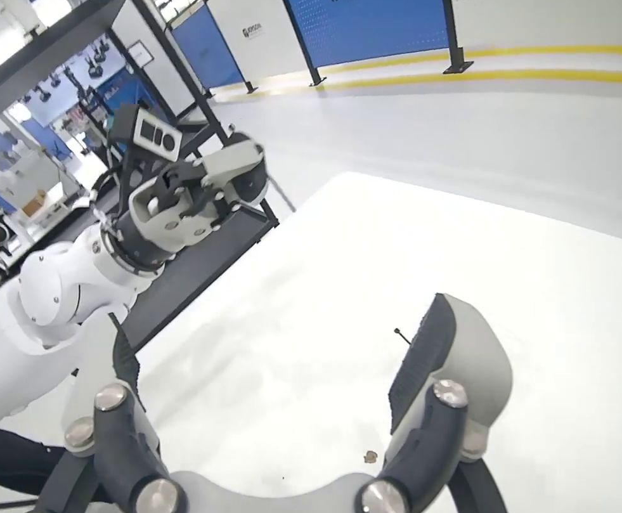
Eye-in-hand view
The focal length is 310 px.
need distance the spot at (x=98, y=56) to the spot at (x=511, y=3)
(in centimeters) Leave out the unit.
349.9
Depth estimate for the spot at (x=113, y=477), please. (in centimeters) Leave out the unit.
5.7
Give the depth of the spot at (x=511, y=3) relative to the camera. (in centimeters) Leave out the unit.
158.0
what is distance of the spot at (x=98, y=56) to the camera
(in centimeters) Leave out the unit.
293.7
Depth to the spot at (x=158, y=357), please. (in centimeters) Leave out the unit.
48.6
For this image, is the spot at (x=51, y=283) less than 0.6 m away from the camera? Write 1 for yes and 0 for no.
1
